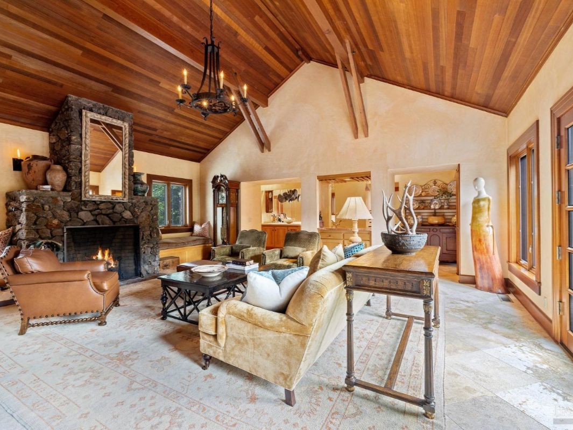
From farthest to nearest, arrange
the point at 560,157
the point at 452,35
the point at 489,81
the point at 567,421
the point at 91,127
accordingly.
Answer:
the point at 91,127 > the point at 489,81 > the point at 452,35 > the point at 560,157 > the point at 567,421

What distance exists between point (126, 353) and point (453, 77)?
5.05 metres

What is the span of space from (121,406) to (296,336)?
117 cm

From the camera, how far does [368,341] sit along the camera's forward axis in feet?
8.18

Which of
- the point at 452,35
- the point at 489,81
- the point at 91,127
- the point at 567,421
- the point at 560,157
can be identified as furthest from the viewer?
the point at 91,127

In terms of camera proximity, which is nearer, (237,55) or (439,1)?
(439,1)

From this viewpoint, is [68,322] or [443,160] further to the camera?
[443,160]

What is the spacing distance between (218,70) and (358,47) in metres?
2.40

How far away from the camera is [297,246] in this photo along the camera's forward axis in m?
4.81

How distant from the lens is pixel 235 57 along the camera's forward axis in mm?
4972

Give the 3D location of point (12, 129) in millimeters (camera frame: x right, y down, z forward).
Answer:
(-4355, -1351, 4351)

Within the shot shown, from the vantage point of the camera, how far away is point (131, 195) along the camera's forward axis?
5138 millimetres

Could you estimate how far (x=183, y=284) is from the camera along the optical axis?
2.81m

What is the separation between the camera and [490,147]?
14.2ft

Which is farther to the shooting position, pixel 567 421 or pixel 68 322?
pixel 68 322

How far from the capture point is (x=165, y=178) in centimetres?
676

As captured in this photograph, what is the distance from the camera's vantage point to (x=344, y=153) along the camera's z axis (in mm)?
5605

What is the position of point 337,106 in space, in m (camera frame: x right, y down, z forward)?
(1.06, -2.25, 5.62)

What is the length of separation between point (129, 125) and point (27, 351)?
400 centimetres

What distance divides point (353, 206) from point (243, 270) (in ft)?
5.99

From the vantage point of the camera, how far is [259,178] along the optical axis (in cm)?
664

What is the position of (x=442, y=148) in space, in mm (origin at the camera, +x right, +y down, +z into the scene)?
(2692, -1141, 4669)

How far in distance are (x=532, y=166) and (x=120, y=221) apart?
628 centimetres
